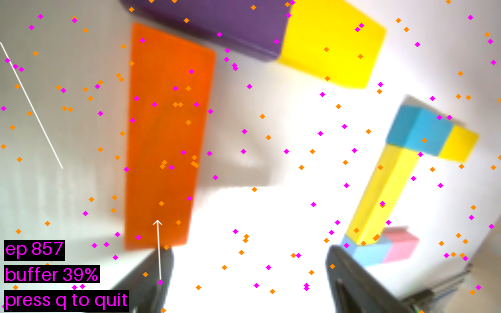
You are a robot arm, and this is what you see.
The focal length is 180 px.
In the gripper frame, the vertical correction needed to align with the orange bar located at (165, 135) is 6.2 centimetres up.
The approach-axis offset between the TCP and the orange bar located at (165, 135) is 0.6 centimetres.
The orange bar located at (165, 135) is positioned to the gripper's left.
